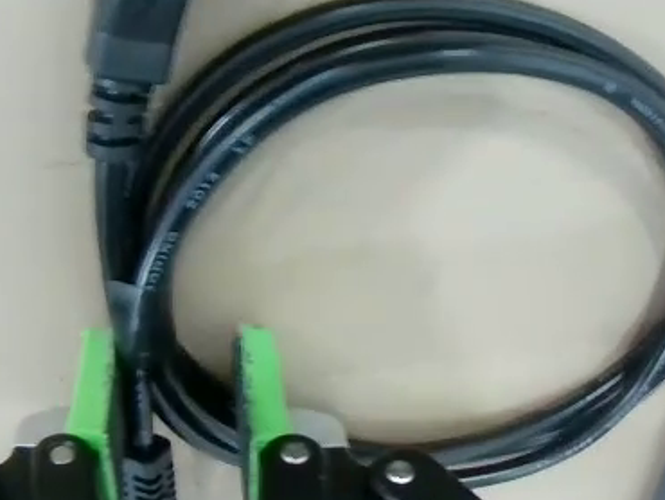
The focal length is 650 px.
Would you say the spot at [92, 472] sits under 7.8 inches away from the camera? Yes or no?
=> Yes.
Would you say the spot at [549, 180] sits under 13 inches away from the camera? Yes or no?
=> Yes.
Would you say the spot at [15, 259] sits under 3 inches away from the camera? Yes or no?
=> No.
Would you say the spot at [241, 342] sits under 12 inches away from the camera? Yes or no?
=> Yes.
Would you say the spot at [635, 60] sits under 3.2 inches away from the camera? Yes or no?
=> No.
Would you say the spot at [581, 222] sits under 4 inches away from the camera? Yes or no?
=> No.
